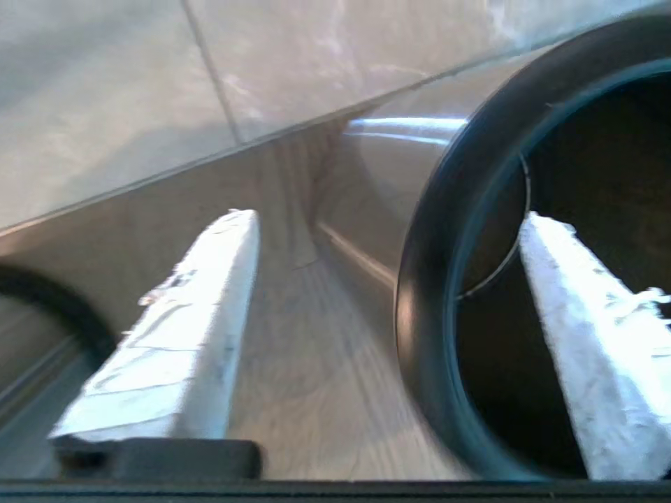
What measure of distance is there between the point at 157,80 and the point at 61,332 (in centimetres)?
25.9

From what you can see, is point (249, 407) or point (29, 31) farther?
point (249, 407)

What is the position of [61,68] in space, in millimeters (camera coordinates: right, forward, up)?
(-248, 415, 165)

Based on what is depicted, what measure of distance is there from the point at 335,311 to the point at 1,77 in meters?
0.377

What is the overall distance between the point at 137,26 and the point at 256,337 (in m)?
0.320

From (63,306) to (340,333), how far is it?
0.278m

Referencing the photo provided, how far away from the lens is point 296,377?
19.43 inches

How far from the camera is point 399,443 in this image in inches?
20.64

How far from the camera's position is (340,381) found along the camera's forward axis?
0.500 metres

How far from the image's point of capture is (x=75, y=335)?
1.490 feet

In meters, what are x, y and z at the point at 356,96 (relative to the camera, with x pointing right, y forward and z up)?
(0.021, 0.451, 0.156)

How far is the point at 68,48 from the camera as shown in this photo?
41.4 cm

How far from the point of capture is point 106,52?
1.371ft

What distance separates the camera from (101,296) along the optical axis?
0.453 m

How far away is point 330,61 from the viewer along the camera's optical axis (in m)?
0.443

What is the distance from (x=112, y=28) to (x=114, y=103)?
0.218 ft

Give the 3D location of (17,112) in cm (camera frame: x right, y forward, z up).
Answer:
(-28.7, 41.7, 12.6)

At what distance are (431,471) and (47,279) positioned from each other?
472 millimetres

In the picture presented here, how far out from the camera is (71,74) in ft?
1.369
